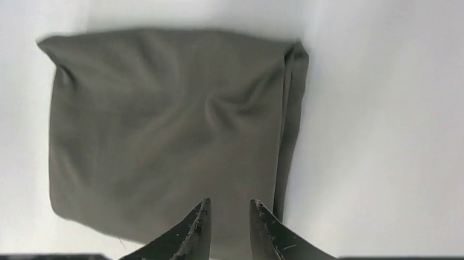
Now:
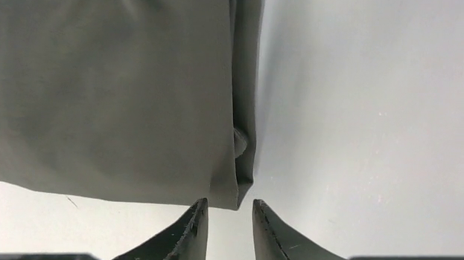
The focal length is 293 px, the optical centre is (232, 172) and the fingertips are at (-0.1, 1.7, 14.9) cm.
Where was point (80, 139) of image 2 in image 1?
[152, 203]
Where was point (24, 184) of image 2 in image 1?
[102, 229]
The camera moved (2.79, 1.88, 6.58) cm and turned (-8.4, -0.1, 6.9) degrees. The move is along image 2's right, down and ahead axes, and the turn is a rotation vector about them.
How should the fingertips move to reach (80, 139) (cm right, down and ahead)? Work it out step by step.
Match in image 1: (152, 203)
Lens distortion: small
Corrected for the turn = (152, 203) rotated by (8.4, 0.1, -6.9) degrees = (155, 169)
Disparity in x = 155 - 80 = 75 px
Pixels from centre = 155 - 232 = -77 px
Depth = (focal length * move right - pixels from centre * move ahead) / disparity = (293 * 2.79 - (-77) * 6.58) / 75 = (817.47 - (-506.66)) / 75 = 1324.13 / 75 = 17.7 cm
Right of the camera = (x - centre x) * depth / focal length = (80 - 232) * 17.7 / 293 = -9.2 cm
Down from the camera = (y - centre y) * depth / focal length = (139 - 172) * 17.7 / 293 = -2.0 cm
From the fingertips = (right, down, depth) - fingertips = (-9.2, -2.0, 17.7) - (-0.1, 1.7, 14.9) = (-9.1, -3.7, 2.8) cm
Between the fingers? no
